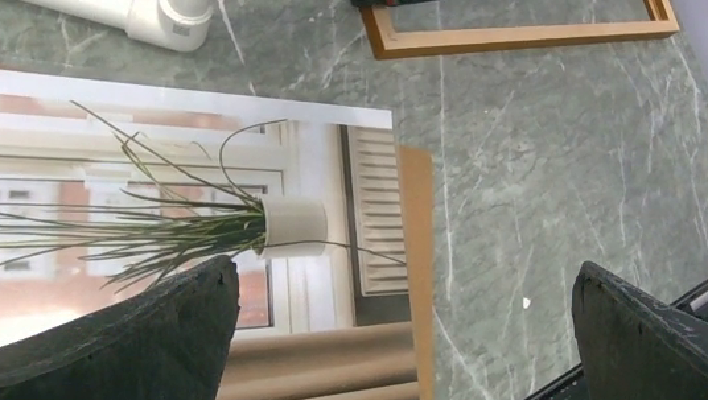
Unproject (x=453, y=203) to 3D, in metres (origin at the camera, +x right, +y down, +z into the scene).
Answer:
(0.088, 0.003, 0.490)

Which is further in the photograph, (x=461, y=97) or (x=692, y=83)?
(x=692, y=83)

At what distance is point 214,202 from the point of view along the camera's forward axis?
406mm

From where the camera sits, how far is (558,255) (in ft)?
1.716

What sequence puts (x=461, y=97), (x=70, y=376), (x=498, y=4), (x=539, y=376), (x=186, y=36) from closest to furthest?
(x=70, y=376)
(x=186, y=36)
(x=539, y=376)
(x=461, y=97)
(x=498, y=4)

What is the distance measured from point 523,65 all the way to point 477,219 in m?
0.183

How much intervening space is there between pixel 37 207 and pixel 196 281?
11.21 inches

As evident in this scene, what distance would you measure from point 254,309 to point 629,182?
0.424 meters

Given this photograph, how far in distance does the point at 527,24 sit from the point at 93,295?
473 mm

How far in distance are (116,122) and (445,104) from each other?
26.8 cm

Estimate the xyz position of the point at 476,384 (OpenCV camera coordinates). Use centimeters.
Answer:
(10.0, 15.1, 45.5)

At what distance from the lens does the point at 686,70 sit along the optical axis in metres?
0.687

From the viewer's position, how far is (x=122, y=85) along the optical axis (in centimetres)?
40.7

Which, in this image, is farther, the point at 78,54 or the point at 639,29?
the point at 639,29

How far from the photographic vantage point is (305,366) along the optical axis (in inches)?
15.70

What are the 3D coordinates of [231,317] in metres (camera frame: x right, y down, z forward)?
(-0.030, 0.030, 0.148)

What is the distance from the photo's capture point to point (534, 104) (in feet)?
1.835

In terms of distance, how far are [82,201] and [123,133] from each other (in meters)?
0.052

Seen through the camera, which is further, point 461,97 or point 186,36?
point 461,97

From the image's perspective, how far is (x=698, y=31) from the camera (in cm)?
74.5

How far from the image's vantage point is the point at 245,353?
1.272 feet

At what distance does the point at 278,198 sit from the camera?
423 millimetres

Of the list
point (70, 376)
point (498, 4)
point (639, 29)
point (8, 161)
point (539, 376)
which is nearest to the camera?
point (70, 376)
